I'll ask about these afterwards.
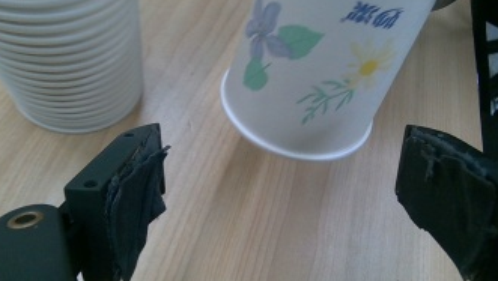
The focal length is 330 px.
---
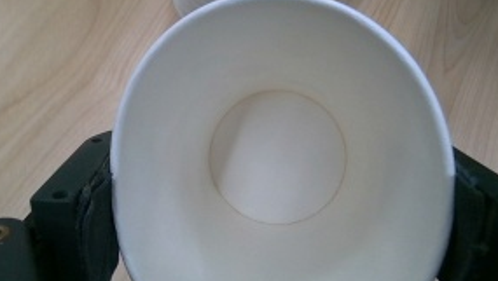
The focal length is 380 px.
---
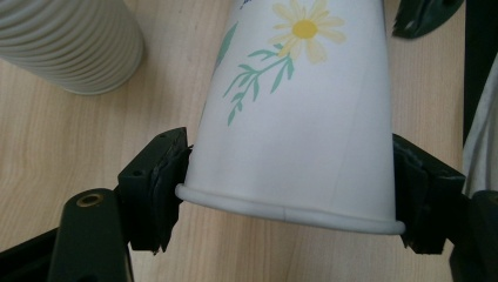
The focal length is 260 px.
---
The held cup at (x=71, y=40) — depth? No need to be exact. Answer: 123 mm
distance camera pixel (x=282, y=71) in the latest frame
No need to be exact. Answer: 67 mm
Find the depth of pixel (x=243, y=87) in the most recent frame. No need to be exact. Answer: 70 mm
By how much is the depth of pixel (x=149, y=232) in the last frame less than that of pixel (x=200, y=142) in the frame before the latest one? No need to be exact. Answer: 49 mm
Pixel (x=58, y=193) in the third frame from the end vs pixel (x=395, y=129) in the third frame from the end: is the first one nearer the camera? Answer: yes
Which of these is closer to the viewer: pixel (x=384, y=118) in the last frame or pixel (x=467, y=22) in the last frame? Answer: pixel (x=384, y=118) in the last frame
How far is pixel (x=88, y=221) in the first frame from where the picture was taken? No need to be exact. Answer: 64 mm
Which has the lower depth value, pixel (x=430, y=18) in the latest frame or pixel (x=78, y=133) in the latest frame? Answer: pixel (x=430, y=18) in the latest frame
